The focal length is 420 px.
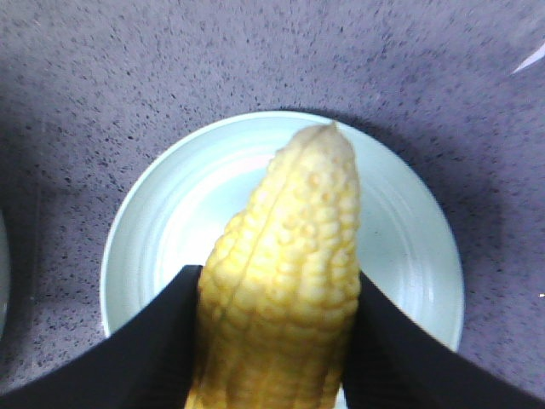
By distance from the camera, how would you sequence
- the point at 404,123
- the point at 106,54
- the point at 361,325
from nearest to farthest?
1. the point at 361,325
2. the point at 404,123
3. the point at 106,54

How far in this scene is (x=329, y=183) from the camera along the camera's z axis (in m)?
0.10

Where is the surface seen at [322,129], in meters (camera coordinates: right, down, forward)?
(0.012, -0.015, 0.103)

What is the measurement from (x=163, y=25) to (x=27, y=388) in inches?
10.25

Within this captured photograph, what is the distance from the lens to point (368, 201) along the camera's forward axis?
243 millimetres

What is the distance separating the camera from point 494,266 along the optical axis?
0.25 meters

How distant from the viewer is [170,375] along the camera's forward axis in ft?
0.27

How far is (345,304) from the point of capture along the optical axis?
3.97 inches

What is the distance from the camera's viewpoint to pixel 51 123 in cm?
28.3

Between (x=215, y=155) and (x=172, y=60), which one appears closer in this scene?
(x=215, y=155)

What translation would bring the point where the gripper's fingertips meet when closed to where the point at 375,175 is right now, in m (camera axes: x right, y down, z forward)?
(0.057, -0.039, 0.117)

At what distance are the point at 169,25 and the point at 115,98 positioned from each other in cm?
5.9

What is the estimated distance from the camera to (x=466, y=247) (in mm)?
254

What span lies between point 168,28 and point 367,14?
5.04 inches

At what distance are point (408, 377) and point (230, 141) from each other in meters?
0.19

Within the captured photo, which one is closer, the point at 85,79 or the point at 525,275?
the point at 525,275

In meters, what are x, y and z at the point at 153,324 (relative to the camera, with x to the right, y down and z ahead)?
(-0.024, 0.026, 0.085)

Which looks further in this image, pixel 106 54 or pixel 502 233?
pixel 106 54

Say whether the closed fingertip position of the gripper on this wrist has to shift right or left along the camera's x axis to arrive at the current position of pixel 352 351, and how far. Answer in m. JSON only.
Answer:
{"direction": "right", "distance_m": 0.019}

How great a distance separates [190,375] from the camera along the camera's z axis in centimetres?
10.2

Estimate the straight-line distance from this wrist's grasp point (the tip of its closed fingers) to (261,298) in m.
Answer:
0.02

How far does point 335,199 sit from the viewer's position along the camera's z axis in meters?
0.10

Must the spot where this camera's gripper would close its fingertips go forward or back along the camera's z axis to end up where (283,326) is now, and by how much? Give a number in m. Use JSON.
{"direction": "back", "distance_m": 0.021}

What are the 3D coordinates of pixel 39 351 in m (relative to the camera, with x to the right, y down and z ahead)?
(-0.149, 0.101, 0.273)

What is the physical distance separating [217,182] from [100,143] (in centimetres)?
8.6

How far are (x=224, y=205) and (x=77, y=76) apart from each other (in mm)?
134

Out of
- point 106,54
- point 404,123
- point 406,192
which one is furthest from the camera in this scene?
point 106,54
